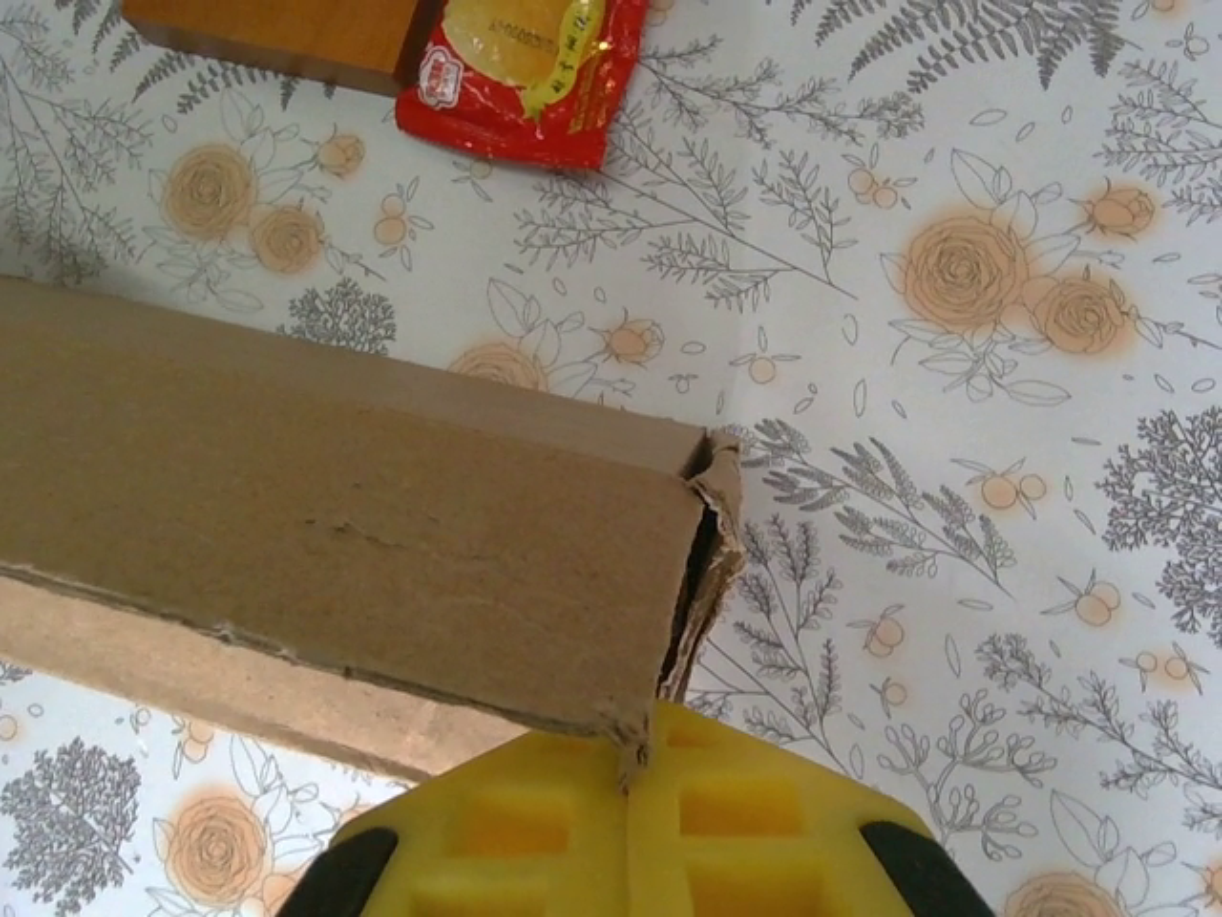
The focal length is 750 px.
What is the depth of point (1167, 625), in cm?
24.0
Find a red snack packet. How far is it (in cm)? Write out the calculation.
Position in the image: (524, 77)
Opposite edges: (417, 84), (625, 84)
Size in pixels = 625 - 417 = 208 px
Real size: about 7.6 cm
Distance = focal length * real size / size in pixels = 750 * 7.6 / 208 = 27.4 cm
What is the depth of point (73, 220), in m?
0.304
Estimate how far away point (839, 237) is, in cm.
26.6
